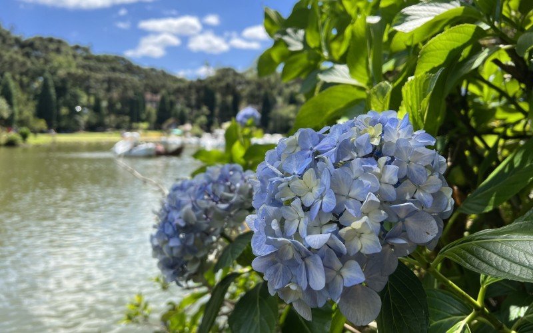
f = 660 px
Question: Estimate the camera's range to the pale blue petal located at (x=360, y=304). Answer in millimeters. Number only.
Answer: 577

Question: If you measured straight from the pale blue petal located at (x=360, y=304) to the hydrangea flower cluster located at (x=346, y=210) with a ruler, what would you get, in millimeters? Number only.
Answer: 83

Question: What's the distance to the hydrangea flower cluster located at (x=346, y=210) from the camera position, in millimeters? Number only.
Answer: 576

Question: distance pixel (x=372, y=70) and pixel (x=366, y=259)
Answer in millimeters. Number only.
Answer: 171

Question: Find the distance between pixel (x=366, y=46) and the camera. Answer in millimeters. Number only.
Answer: 603

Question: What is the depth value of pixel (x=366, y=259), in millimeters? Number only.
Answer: 577

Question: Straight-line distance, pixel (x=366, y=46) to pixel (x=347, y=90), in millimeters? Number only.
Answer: 43

